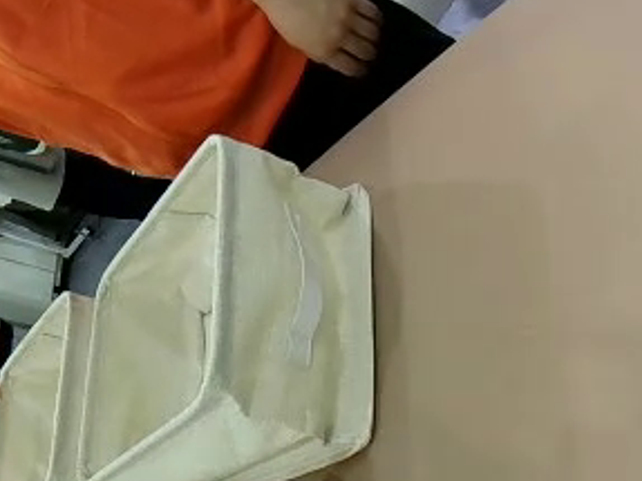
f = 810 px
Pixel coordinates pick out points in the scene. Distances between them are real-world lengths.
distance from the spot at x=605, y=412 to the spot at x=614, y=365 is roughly 1.0 in
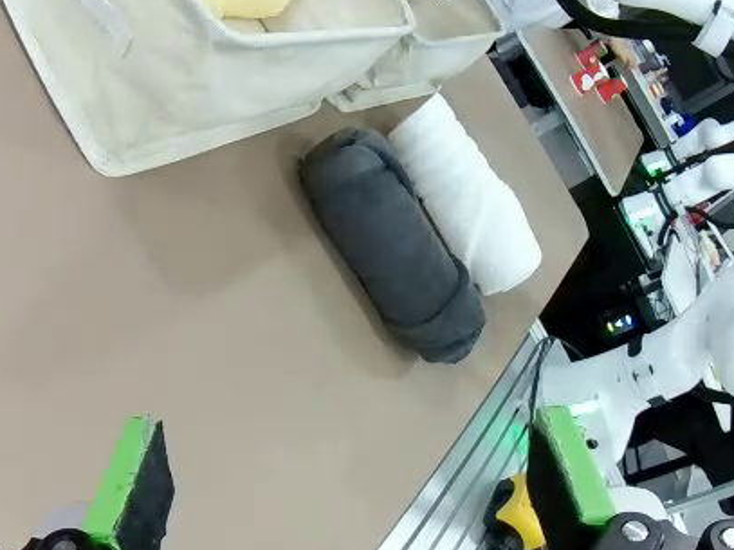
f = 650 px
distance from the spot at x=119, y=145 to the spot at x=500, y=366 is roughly 17.9 in
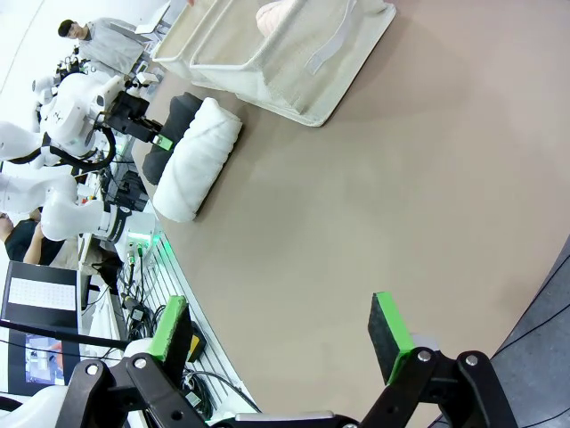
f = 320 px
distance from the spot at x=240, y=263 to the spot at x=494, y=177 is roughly 13.3 in
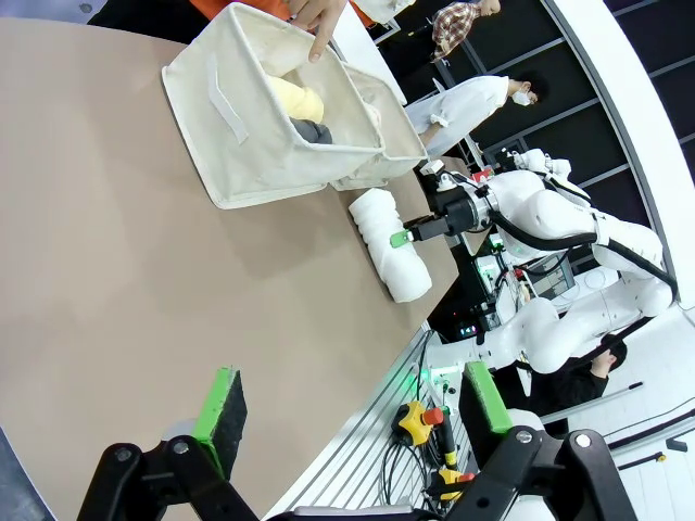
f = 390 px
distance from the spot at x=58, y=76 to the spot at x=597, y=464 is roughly 19.5 in
